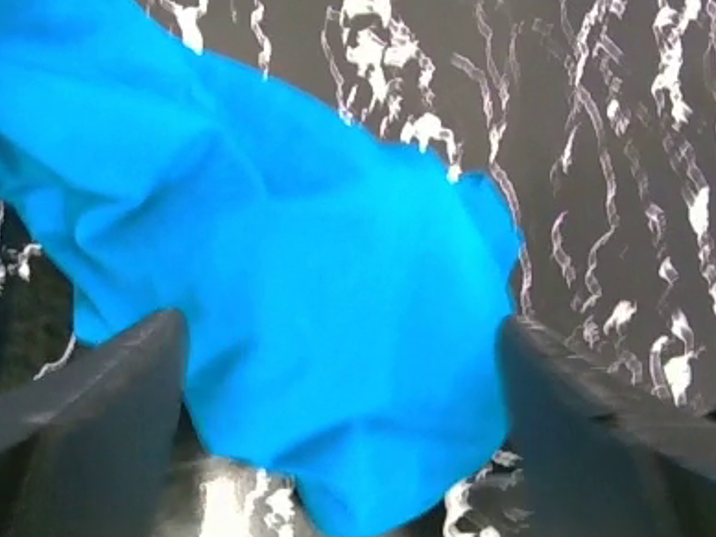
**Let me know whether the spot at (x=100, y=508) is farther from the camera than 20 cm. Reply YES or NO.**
NO.

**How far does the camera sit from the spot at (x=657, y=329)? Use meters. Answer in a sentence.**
The spot at (x=657, y=329) appears at a camera distance of 0.415 m.

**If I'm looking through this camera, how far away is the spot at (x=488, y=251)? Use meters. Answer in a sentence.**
From the viewpoint of this photo, the spot at (x=488, y=251) is 0.329 m away.

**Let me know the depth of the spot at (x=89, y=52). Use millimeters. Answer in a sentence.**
The estimated depth of the spot at (x=89, y=52) from the camera is 286 mm.

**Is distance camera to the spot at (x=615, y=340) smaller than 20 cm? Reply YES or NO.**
NO.

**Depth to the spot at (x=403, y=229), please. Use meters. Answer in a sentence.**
The spot at (x=403, y=229) lies at roughly 0.296 m from the camera.

